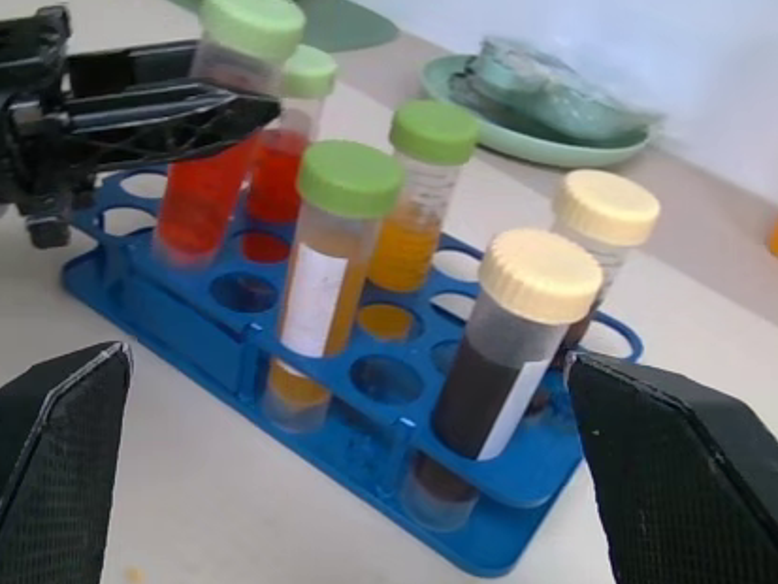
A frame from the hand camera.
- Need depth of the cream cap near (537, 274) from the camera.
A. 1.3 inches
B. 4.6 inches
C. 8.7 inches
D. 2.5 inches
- C
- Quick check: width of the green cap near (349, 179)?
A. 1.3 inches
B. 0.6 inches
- A
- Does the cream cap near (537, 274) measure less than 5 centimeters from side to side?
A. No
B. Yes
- B
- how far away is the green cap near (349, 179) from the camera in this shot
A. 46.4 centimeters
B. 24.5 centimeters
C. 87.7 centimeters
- B
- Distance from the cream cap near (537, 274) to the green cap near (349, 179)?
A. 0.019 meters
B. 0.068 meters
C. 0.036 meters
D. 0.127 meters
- B
